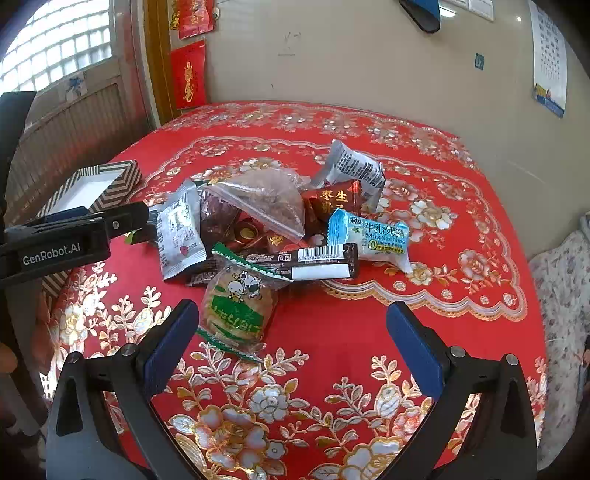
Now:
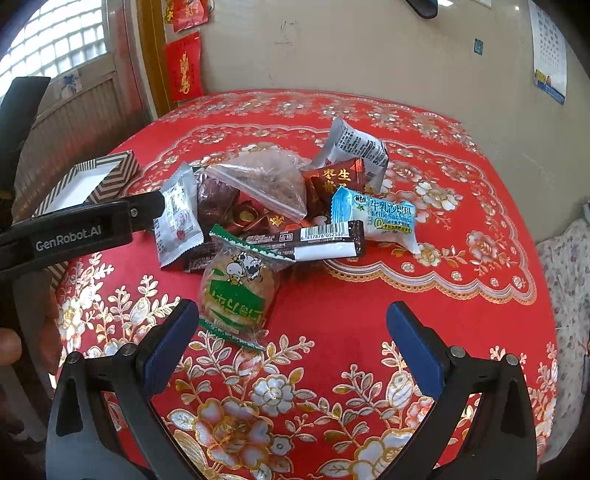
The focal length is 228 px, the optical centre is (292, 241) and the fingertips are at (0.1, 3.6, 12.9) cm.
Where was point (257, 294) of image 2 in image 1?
[257, 311]
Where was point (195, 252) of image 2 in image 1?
[197, 268]
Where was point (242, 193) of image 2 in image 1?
[243, 212]
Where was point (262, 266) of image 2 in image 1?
[262, 285]
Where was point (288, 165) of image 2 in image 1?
[288, 187]
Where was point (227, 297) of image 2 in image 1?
[228, 312]
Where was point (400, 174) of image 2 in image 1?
[397, 192]
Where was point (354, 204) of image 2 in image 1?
[350, 226]
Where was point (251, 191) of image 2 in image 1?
[252, 210]
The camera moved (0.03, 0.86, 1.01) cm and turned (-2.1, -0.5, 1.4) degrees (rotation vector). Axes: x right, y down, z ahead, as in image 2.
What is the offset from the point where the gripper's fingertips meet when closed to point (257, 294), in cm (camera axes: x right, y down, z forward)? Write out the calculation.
Match in image 1: (257, 311)
Lens distortion: small
Without the rotation = (257, 311) rotated by (2.1, 0.5, -1.4) degrees = (261, 303)
Disparity in y = 303 - 294 = 9 px, too small to triangulate
Depth: about 13.2 cm
Right of the camera = (x - centre x) * depth / focal length = (257 - 292) * 13.2 / 228 = -2.0 cm
Down from the camera = (y - centre y) * depth / focal length = (294 - 241) * 13.2 / 228 = 3.1 cm
From the fingertips = (right, down, depth) - fingertips = (-2.0, 3.1, 13.2) - (0.1, 3.6, 12.9) = (-2.1, -0.5, 0.3) cm
Between the fingers? maybe
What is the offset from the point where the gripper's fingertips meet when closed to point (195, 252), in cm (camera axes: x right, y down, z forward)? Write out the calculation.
Match in image 1: (197, 268)
Lens distortion: small
Without the rotation = (197, 268) rotated by (2.1, 0.5, -1.4) degrees = (200, 262)
Disparity in y = 262 - 252 = 10 px
Pixels from centre = 262 - 241 = 21 px
Depth = (focal length * move down - pixels from centre * move ahead) / disparity = (228 * 0.86 - 21 * 1.01) / 10 = (196.08 - 21.21) / 10 = 174.87 / 10 = 17.5 cm
Right of the camera: about -8.0 cm
Down from the camera: about 0.9 cm
From the fingertips = (right, down, depth) - fingertips = (-8.0, 0.9, 17.5) - (0.1, 3.6, 12.9) = (-8.1, -2.7, 4.6) cm
Between the fingers? no
